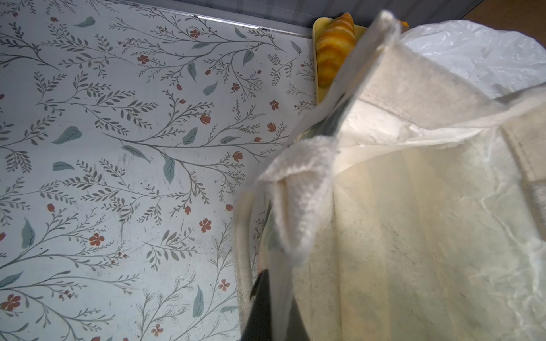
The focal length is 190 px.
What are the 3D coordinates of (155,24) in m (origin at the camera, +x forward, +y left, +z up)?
(0.311, 0.192, 0.224)

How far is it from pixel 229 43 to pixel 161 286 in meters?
0.364

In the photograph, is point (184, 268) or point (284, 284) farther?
point (184, 268)

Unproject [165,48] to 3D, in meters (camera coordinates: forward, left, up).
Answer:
(0.306, 0.173, 0.183)

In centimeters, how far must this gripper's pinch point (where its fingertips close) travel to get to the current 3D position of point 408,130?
10.2

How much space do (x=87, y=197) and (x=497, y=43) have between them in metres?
0.515

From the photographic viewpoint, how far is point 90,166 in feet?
0.820

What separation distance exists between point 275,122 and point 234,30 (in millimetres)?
178

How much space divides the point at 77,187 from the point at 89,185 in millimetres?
13

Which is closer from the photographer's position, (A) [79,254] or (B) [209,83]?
(A) [79,254]

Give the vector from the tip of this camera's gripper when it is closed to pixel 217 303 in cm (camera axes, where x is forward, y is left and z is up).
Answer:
(15.8, 7.3, -11.3)

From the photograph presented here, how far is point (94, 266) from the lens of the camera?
0.756 ft

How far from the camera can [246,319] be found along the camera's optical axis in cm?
22.6

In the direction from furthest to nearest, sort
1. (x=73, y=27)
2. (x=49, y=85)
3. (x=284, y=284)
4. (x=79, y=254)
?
(x=73, y=27) > (x=49, y=85) > (x=79, y=254) > (x=284, y=284)

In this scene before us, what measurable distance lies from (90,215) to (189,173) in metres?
0.125

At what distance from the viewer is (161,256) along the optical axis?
248 mm

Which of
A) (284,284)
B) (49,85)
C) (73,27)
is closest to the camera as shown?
(284,284)

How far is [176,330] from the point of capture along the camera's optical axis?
23.6cm

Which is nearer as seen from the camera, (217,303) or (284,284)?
(284,284)

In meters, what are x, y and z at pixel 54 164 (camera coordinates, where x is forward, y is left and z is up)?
(0.241, 0.277, 0.008)

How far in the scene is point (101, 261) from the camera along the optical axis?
0.764ft

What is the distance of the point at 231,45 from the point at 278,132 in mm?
167

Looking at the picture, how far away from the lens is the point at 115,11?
30.0cm

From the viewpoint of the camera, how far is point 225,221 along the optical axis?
27.5cm

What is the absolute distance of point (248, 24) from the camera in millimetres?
355

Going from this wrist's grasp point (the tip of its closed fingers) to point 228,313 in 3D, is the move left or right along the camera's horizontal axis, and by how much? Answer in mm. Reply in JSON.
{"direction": "left", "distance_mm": 59}

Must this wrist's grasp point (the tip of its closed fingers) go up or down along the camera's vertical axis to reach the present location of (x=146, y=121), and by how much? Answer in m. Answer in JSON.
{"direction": "up", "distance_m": 0.118}
